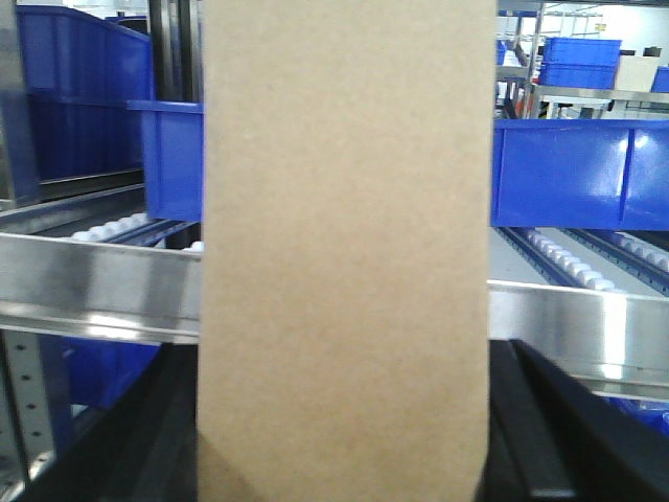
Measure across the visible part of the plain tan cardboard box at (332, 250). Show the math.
Actual span: about 4.4 cm
Endpoints: (205, 248), (487, 253)
Span in the image = sqrt((487 - 205)^2 + (253 - 248)^2) = 282 px
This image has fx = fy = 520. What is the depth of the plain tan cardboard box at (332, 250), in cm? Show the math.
Distance from the camera = focal length * actual span / span in the image = 520 * 4.4 / 282 = 8.1 cm
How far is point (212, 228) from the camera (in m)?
0.08
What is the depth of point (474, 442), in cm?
8.2
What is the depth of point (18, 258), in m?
0.50
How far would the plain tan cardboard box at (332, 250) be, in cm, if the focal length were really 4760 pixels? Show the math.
Distance from the camera = focal length * actual span / span in the image = 4760 * 4.4 / 282 = 74.3 cm
